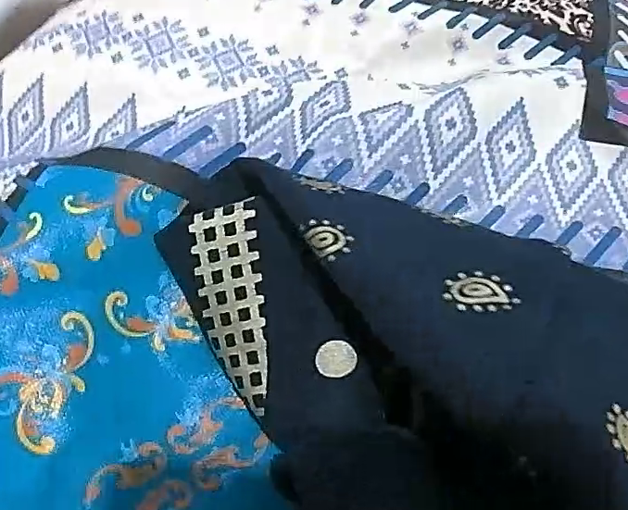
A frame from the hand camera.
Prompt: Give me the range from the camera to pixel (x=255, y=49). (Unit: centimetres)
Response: 16.9 cm from the camera.

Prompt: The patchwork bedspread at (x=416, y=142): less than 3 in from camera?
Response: no

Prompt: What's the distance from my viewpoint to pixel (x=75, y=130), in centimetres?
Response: 16.1 cm, roughly.

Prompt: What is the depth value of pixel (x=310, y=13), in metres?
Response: About 0.177 m from the camera.

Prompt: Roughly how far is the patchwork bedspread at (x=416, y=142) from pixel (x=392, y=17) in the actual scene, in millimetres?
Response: My estimate is 59 mm.

